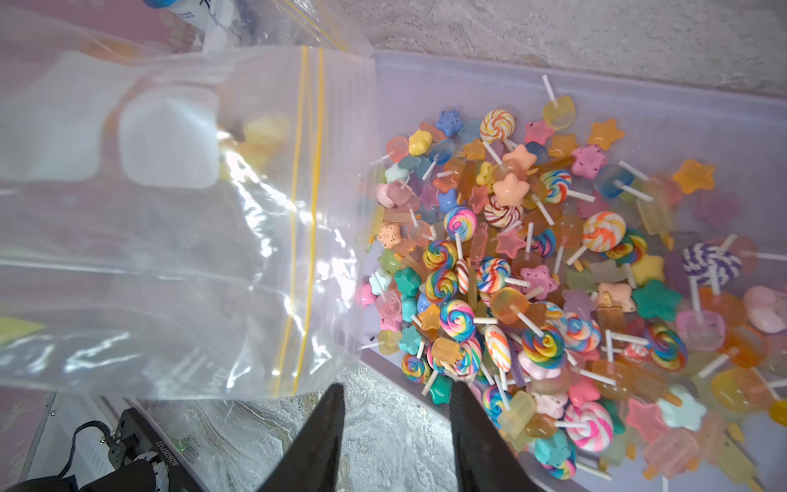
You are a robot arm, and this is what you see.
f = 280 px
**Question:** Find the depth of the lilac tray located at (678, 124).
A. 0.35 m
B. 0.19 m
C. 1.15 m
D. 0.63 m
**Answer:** B. 0.19 m

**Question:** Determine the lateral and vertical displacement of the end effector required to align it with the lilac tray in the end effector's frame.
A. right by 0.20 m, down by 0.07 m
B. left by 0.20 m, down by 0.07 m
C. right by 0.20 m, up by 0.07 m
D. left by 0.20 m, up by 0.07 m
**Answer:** C. right by 0.20 m, up by 0.07 m

